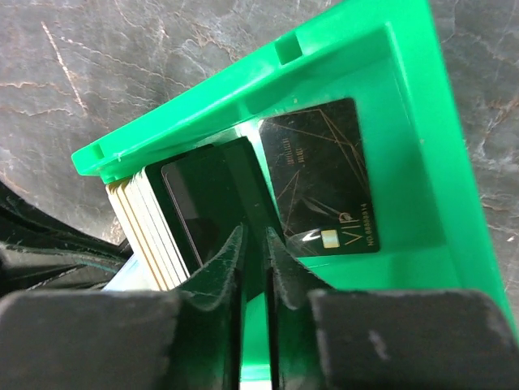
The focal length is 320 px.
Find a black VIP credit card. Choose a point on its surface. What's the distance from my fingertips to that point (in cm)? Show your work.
Where the fingertips would meet: pixel (253, 233), depth ≈ 14.9 cm
Black VIP credit card: pixel (312, 145), depth ≈ 16.8 cm
Ahead = object depth − fingertip depth = 16.8 − 14.9 = 1.9 cm
Right of the fingertips ≈ 3.1 cm
Down from the fingertips ≈ -4.4 cm
Distance = √(ahead² + right² + down²) = √(1.9² + 3.1² + (-4.4)²) = 5.7 cm
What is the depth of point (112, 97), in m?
0.219
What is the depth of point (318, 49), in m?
0.087
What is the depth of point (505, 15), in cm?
12.9
